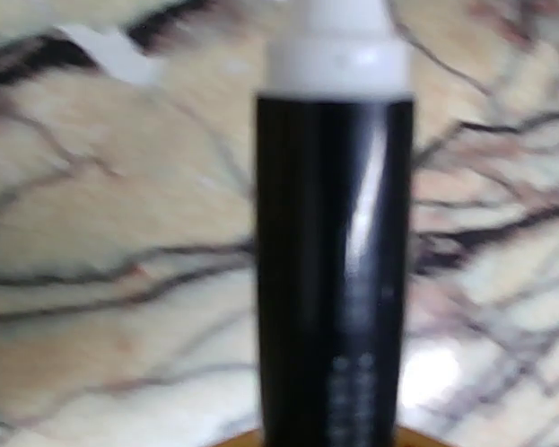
Work out how far the black marker at x=331, y=267 is from the camera's viewpoint. Reply in plain English. Answer: Somewhere near 0.048 m.
Would you say the spot at pixel x=432, y=109 lies more than 0.41 m from where the camera is? Reply YES or NO. Answer: NO.
How far is the spot at pixel x=479, y=214 from where the picture was taken? Reply in plain English. Answer: 0.203 m or so.
Could you check if the spot at pixel x=523, y=142 is closer to the camera than 0.29 m? Reply YES or NO. Answer: YES.
